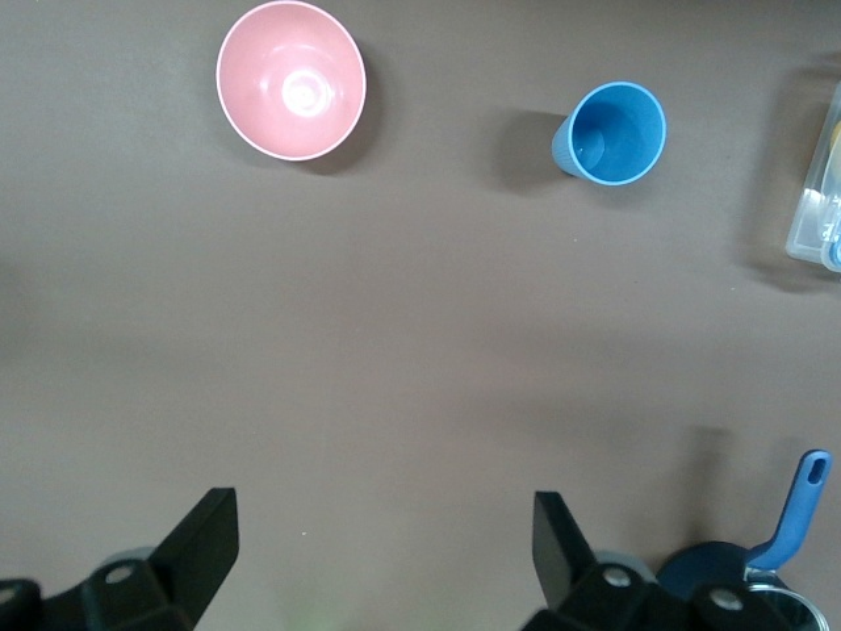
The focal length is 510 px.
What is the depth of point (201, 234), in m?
0.543
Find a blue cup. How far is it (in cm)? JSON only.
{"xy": [609, 143], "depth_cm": 51.8}
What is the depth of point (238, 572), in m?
0.639
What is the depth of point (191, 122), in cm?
51.7
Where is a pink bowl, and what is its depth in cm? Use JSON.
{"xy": [291, 71], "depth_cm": 49.5}
